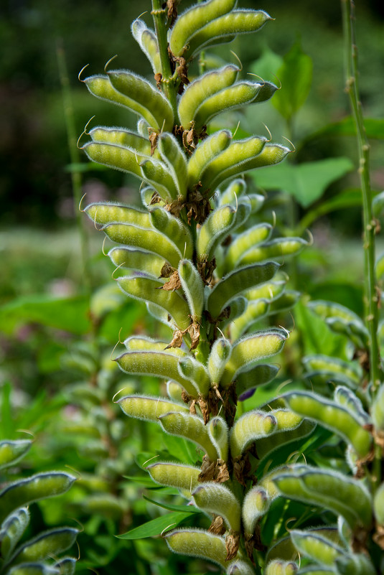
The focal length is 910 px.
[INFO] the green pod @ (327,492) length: 3.6 centimetres
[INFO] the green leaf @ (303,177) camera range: 60.1 centimetres
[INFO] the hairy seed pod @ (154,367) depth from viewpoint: 38.9 centimetres
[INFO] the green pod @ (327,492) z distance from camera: 32.2 centimetres
